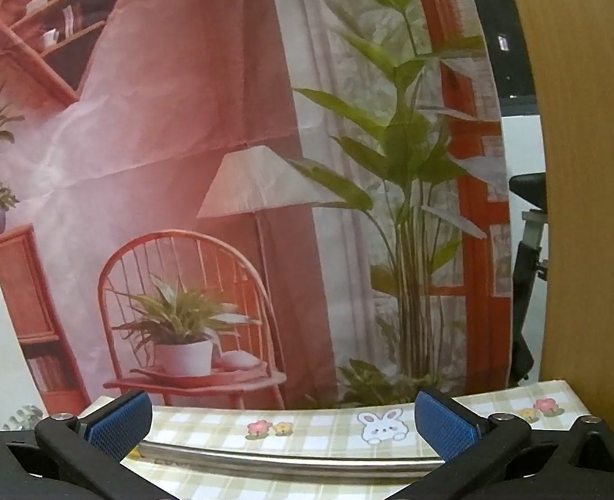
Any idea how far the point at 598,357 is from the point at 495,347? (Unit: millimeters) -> 305 mm
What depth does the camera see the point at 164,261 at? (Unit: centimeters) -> 84.7 cm
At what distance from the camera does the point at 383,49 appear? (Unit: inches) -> 28.2 in
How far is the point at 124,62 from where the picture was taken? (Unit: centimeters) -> 75.6 cm
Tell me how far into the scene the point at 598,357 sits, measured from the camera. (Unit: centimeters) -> 53.4 cm
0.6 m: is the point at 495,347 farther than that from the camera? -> yes
